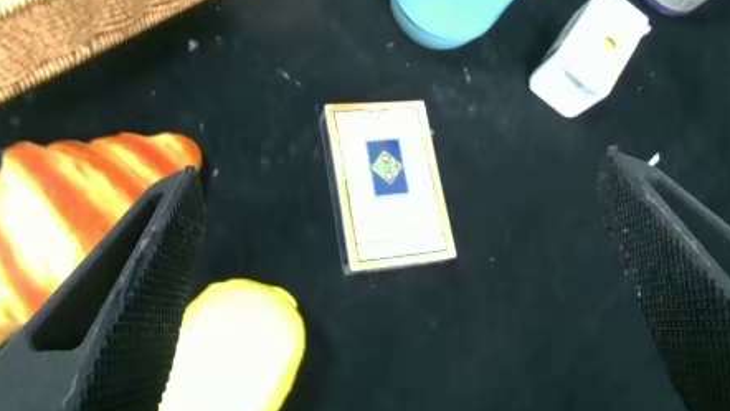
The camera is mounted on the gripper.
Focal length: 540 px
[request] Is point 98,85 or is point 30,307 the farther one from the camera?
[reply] Point 98,85
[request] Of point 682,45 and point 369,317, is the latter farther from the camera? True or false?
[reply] False
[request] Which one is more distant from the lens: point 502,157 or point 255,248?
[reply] Point 502,157
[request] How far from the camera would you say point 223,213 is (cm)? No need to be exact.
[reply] Approx. 29 centimeters
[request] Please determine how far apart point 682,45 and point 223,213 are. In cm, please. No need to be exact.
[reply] Approx. 38 centimeters
